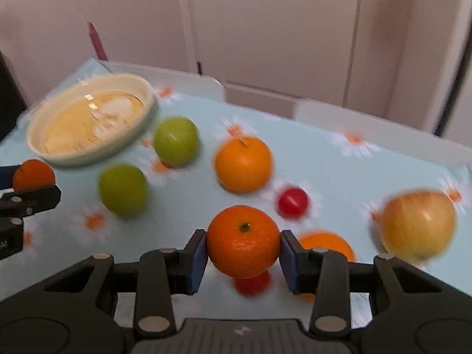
1. Width across the orange seen at [242, 235], please. Measure in centimetres. Return JSON.
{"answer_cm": 3}
2. Width across the green apple seen at [177, 135], please. Measure in centimetres. Return JSON.
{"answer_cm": 5}
3. What's the distance between the yellowish fruit seen at [417, 222] and the orange seen at [242, 235]? Measure in centimetres. Return JSON.
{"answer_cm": 16}
